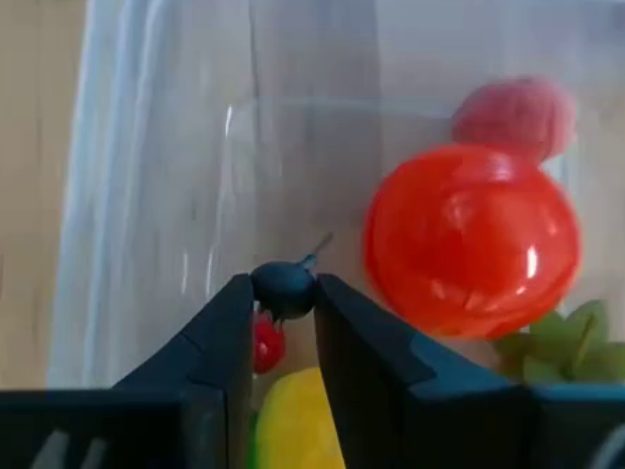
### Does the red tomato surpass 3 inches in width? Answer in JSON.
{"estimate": false}

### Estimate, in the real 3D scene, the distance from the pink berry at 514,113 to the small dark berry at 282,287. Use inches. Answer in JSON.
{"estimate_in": 3.4}

